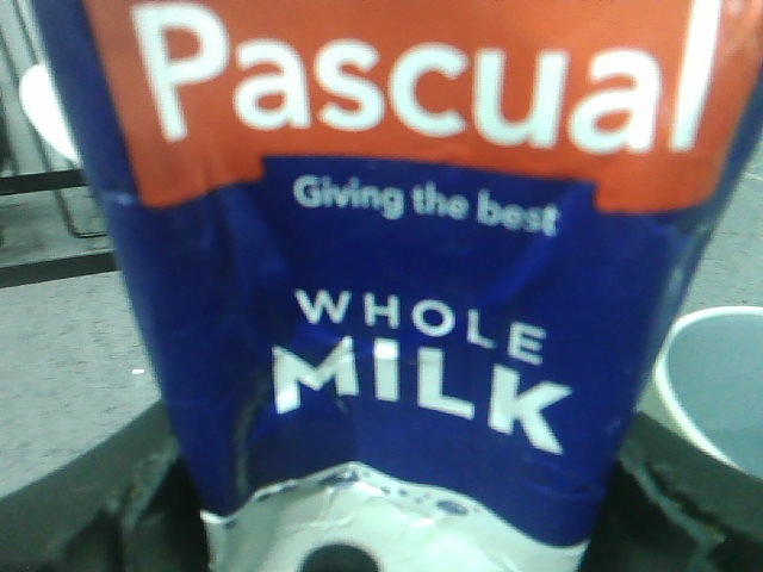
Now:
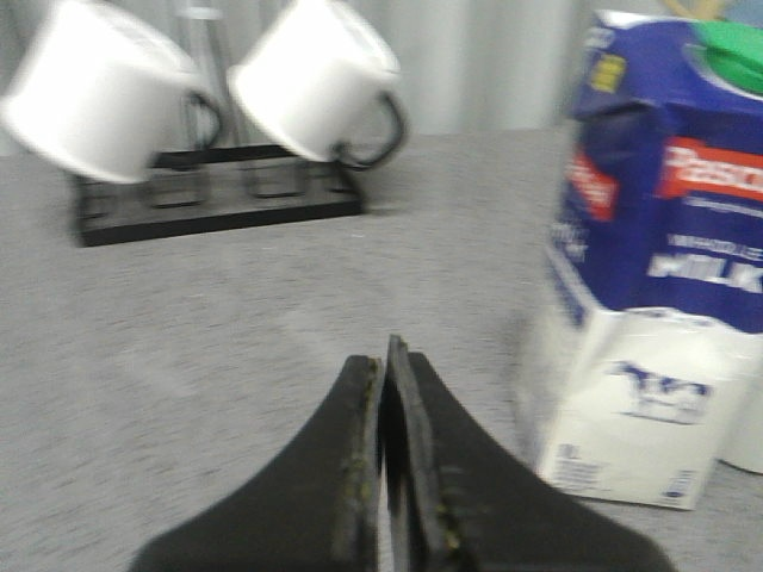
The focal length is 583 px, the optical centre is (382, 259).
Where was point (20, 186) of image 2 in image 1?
out of view
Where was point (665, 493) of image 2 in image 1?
out of view
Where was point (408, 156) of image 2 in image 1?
hidden
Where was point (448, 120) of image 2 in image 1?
hidden
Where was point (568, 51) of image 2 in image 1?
hidden
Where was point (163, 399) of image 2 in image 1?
out of view
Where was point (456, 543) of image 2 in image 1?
on the gripper
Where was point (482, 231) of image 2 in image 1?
hidden
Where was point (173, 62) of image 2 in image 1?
out of view
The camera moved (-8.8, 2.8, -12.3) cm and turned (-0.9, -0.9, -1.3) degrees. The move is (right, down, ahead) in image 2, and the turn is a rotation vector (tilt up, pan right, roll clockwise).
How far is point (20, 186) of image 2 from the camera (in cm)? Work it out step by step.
In image 1: out of view, so can't triangulate
Depth ~ 50.9 cm
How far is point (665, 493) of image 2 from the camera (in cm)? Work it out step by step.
In image 1: out of view, so can't triangulate
Depth ~ 27.6 cm
